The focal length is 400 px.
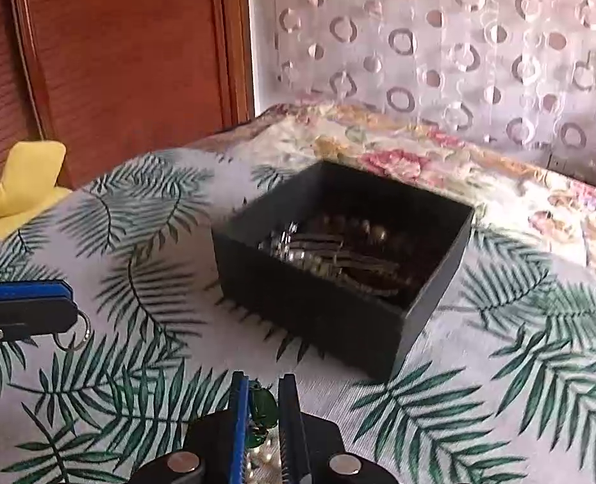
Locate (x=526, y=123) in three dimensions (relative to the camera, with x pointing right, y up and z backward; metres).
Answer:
(1.172, 0.633, -1.719)

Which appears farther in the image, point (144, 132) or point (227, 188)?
point (144, 132)

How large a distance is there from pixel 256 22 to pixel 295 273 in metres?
2.35

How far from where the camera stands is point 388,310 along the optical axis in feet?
0.59

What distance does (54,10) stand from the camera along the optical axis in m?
0.69

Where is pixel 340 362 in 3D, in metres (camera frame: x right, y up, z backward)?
(0.026, -0.070, -0.224)

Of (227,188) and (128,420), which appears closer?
(128,420)

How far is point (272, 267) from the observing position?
21.6cm

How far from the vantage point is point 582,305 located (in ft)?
0.84

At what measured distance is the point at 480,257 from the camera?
306mm

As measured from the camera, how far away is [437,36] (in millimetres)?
1718

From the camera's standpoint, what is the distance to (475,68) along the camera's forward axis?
67.48 inches

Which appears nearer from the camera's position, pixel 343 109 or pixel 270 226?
pixel 270 226

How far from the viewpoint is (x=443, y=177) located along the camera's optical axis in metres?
1.10

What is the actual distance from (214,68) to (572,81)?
164.9cm

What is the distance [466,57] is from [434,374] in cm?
196.5

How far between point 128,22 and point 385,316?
3.582 ft

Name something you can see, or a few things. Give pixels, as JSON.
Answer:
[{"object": "ring", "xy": [75, 330]}, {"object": "green stone", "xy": [261, 406]}]
